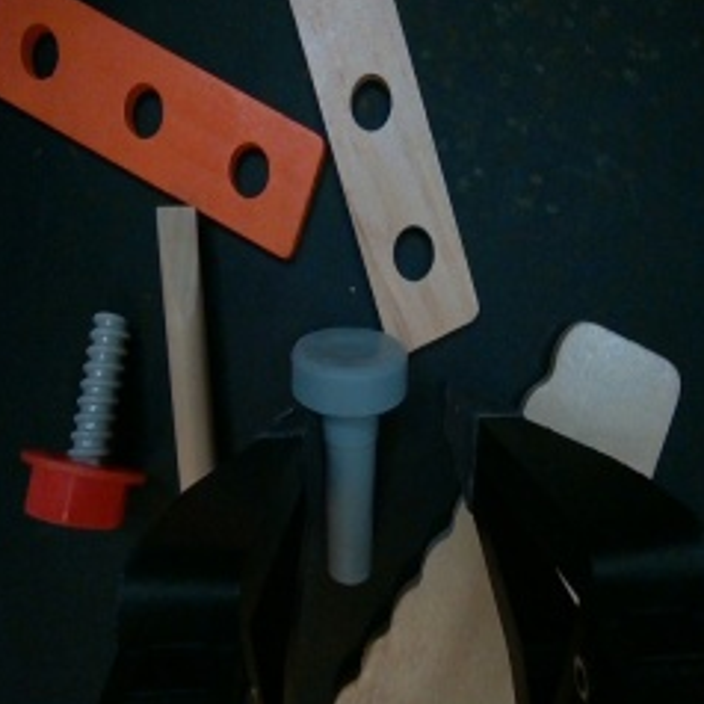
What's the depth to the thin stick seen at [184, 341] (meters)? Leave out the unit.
0.144
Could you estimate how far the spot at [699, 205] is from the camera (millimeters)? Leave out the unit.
138
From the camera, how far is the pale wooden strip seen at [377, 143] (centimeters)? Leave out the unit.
14.3
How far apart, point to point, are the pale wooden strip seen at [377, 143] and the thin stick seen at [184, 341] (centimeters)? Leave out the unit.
7.5
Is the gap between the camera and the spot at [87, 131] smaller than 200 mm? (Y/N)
Y
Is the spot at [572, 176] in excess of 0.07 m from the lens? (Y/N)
Y
